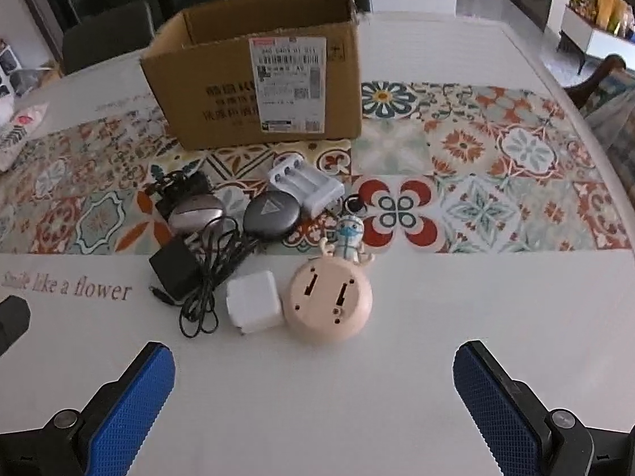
[request] Give me the signed offset of the silver mouse from the camera along each of the axes x forward, y left, z up, in centimeters.
[reply] [33.9, 12.2, 3.4]
